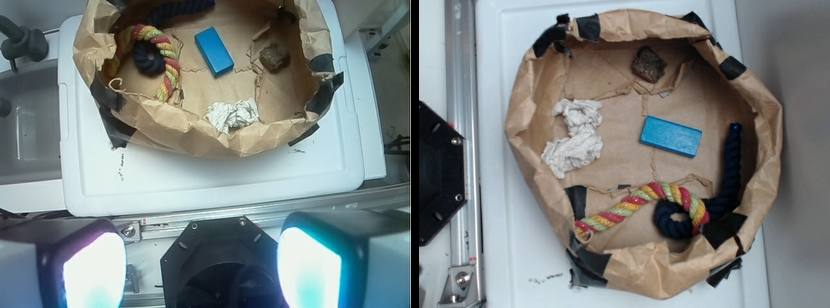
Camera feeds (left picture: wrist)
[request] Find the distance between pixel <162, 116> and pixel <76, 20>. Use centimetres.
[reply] 29.0
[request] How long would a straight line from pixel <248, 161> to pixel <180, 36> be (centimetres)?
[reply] 21.0
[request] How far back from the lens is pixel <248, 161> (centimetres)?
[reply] 31.8
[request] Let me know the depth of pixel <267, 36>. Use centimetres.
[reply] 29.3
